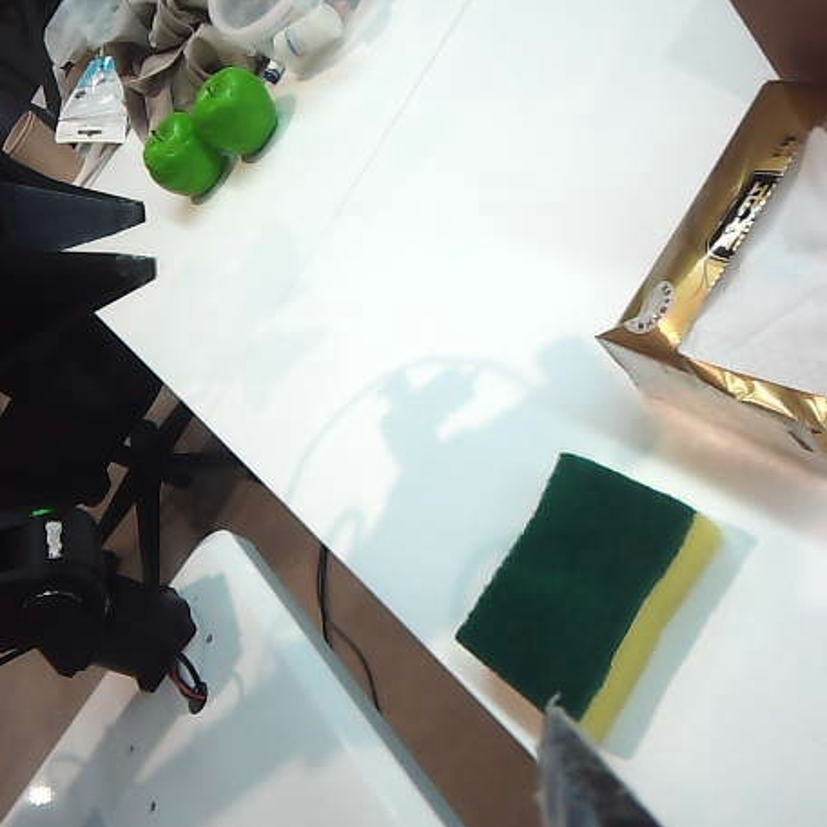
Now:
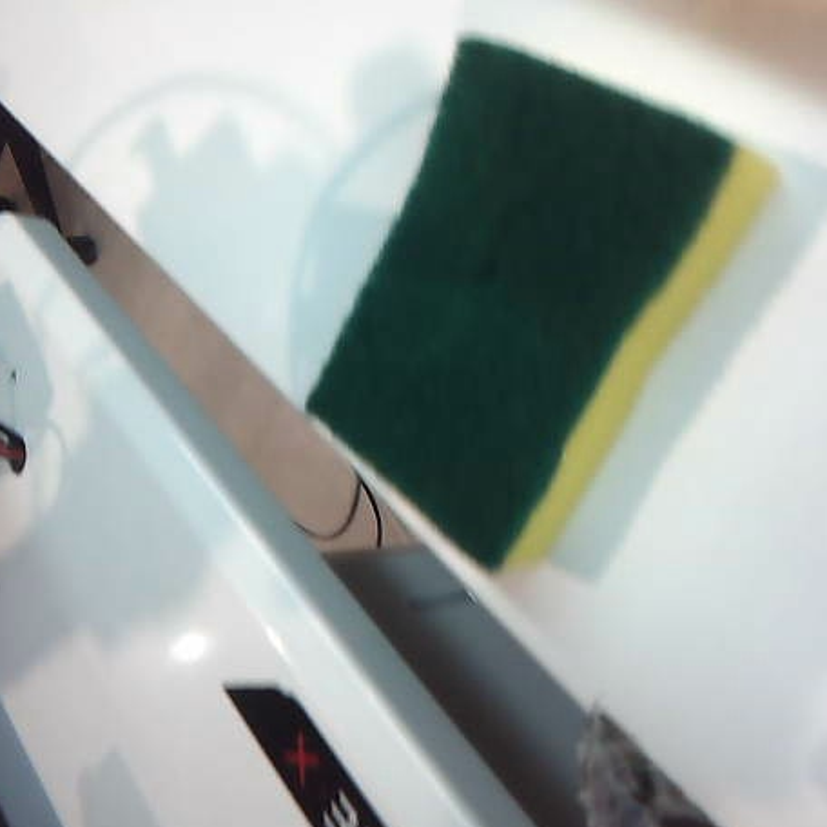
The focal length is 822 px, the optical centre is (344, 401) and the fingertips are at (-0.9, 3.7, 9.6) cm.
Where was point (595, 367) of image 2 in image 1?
[629, 616]
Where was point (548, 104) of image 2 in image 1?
[604, 485]
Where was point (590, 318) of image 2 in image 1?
[626, 590]
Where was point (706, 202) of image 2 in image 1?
[682, 532]
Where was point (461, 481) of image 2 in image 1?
[552, 677]
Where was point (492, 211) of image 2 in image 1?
[574, 534]
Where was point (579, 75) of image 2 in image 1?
[620, 473]
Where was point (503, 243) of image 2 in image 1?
[579, 551]
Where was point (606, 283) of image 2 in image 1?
[634, 573]
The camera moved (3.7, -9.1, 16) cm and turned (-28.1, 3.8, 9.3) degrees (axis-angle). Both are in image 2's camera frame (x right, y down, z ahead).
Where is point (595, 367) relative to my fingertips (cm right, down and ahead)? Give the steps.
In image 1: (629, 616)
Lens distortion: small
With the camera's turn undone = (629, 616) rotated by (28.1, -3.8, -9.3) degrees = (568, 161)
Disparity in y = 161 − 367 = -206 px
Pixels from centre = 161 − 401 = -240 px
Depth = (focal length × move down − pixels from centre × move ahead) ÷ disparity = (822 × (-9.1) − (-240) × 16) ÷ (-206) = (-7480.2 − (-3840)) ÷ (-206) = -3640.2 ÷ (-206) = 17.7 cm
Right of the camera = (x − centre x) × depth ÷ focal length = (595 − 344) × 17.7 ÷ 822 = 5.4 cm
Down from the camera = (y − centre y) × depth ÷ focal length = (367 − 401) × 17.7 ÷ 822 = -0.7 cm
Offset = (right, down, depth) − fingertips = (5.4, -0.7, 17.7) − (-0.9, 3.7, 9.6) = (6.3, -4.4, 8.1) cm
Between the fingers? no
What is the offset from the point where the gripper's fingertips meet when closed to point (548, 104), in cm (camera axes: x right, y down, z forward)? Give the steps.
In image 1: (604, 485)
Lens distortion: small
With the camera's turn undone = (604, 485) rotated by (28.1, -3.8, -9.3) degrees = (540, 25)
Disparity in y = 25 − 104 = -79 px
Pixels from centre = 25 − 401 = -376 px
Depth = (focal length × move down − pixels from centre × move ahead) ÷ disparity = (822 × (-9.1) − (-376) × 16) ÷ (-79) = (-7480.2 − (-6016)) ÷ (-79) = -1464.2 ÷ (-79) = 18.5 cm
Right of the camera = (x − centre x) × depth ÷ focal length = (548 − 344) × 18.5 ÷ 822 = 4.6 cm
Down from the camera = (y − centre y) × depth ÷ focal length = (104 − 401) × 18.5 ÷ 822 = -6.7 cm
Offset = (right, down, depth) − fingertips = (4.6, -6.7, 18.5) − (-0.9, 3.7, 9.6) = (5.5, -10.4, 8.9) cm
Between the fingers? no
